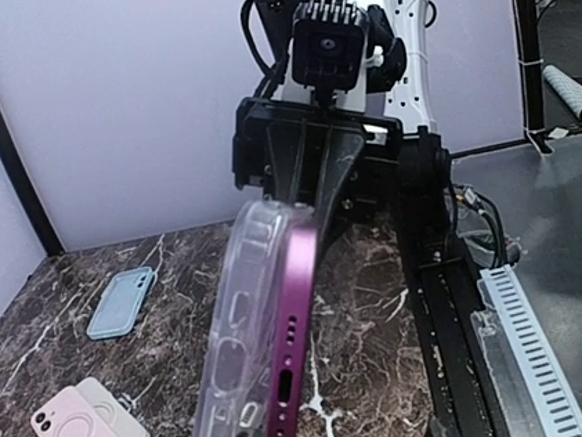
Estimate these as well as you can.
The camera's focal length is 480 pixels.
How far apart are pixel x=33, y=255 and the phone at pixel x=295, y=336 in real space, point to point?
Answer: About 99.9 cm.
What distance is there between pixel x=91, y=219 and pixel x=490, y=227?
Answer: About 78.3 cm.
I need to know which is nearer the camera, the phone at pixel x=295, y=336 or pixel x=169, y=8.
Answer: The phone at pixel x=295, y=336.
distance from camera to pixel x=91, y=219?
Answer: About 96.0 cm.
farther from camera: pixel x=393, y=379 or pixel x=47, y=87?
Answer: Pixel x=47, y=87.
